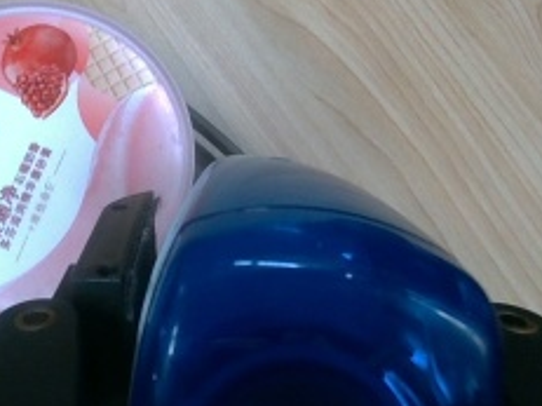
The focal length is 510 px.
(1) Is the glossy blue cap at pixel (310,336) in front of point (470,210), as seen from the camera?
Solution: yes
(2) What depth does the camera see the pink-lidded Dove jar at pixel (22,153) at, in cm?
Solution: 13.8
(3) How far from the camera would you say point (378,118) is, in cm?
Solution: 24.8
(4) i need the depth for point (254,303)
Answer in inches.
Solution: 2.6
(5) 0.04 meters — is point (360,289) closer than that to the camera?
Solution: no
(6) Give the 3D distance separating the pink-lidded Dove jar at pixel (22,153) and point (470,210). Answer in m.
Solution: 0.199
